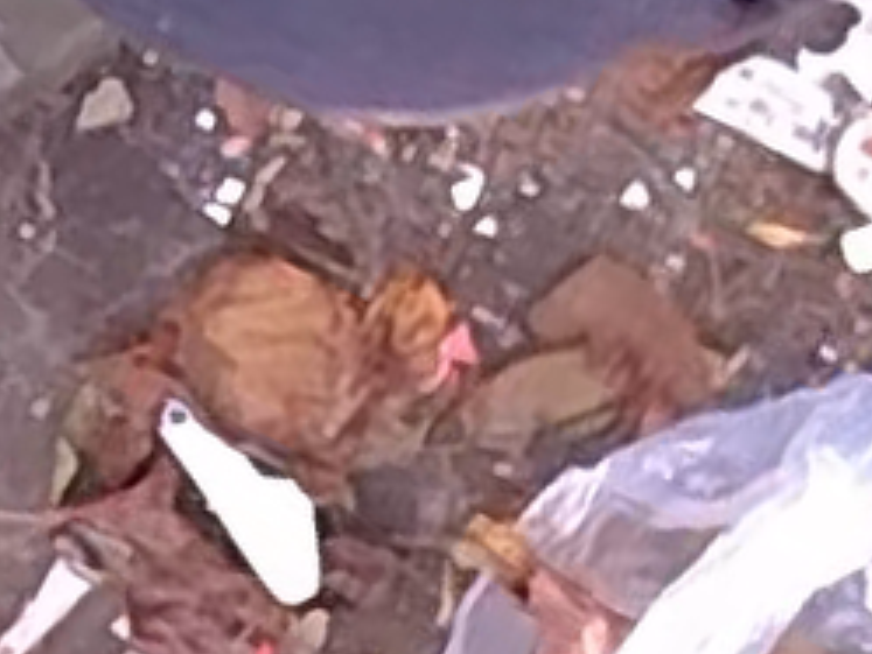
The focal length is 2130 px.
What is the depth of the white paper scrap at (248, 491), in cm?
54.5
